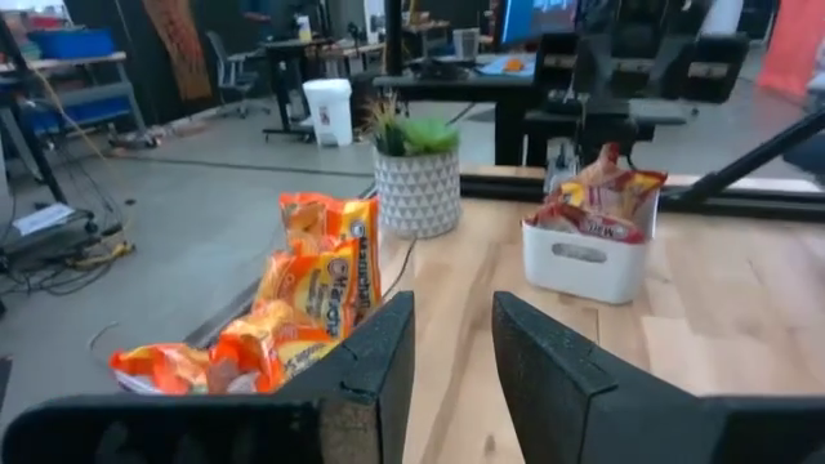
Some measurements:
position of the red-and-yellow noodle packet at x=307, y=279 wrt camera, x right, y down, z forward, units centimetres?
(-10.5, 4.2, 40.4)
